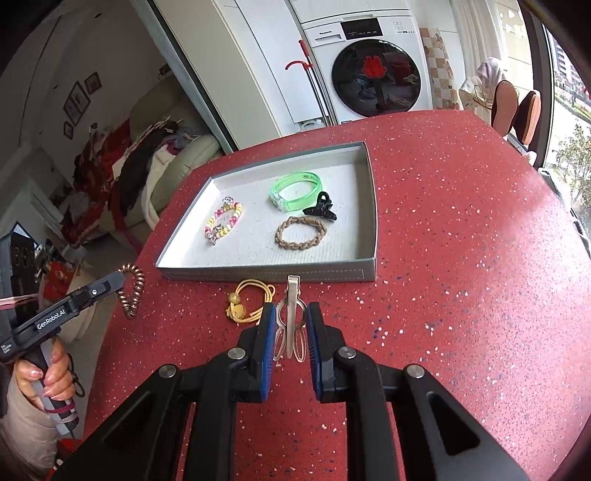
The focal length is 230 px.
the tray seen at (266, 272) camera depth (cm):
22.2
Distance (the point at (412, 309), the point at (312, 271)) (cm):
9.6
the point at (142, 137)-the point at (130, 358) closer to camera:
point at (130, 358)
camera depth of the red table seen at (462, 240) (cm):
18.5
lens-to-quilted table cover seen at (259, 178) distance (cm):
Not in view
